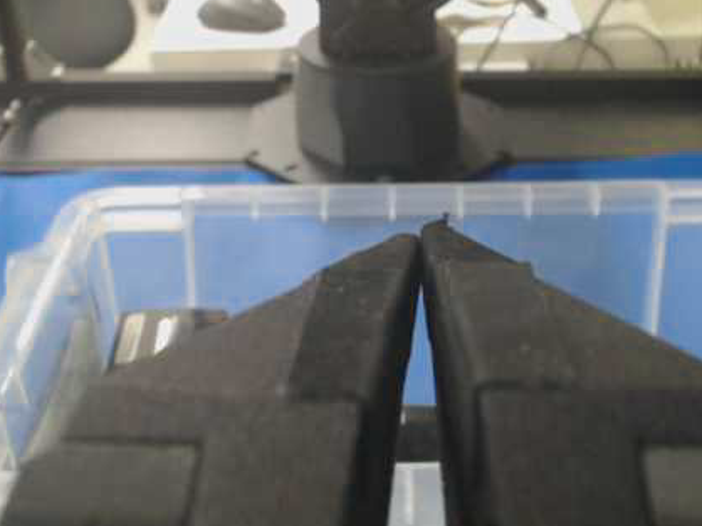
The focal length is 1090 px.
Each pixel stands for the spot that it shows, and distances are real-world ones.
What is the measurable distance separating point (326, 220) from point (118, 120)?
0.466 metres

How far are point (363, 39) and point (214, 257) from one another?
0.915 ft

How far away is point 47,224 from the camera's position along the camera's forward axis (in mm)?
758

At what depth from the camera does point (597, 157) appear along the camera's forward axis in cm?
82.8

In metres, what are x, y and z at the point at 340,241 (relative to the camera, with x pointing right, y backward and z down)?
(-0.005, -0.488, -0.010)

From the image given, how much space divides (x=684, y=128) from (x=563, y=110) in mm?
99

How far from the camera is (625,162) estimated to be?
817mm

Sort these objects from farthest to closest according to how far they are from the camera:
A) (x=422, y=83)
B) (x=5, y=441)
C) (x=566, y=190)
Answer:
(x=422, y=83), (x=566, y=190), (x=5, y=441)

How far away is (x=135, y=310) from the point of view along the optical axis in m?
0.500

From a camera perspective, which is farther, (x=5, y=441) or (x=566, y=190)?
(x=566, y=190)

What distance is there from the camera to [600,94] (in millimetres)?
924

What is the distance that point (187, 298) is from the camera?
50.2cm

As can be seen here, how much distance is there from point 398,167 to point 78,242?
33.4 centimetres

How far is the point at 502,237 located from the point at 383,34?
275 mm

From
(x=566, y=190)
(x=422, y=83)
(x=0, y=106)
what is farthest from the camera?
(x=0, y=106)

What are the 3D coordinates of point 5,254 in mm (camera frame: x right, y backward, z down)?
(-227, -725, -6)

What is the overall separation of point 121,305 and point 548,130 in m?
0.472

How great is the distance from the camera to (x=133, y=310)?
0.500m

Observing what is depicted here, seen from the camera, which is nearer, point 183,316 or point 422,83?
point 183,316

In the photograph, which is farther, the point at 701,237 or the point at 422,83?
the point at 422,83

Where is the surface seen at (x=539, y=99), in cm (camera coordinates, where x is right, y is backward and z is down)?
(16.1, -92.5, -13.9)

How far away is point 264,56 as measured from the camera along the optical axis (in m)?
1.231

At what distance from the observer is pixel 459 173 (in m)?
0.765
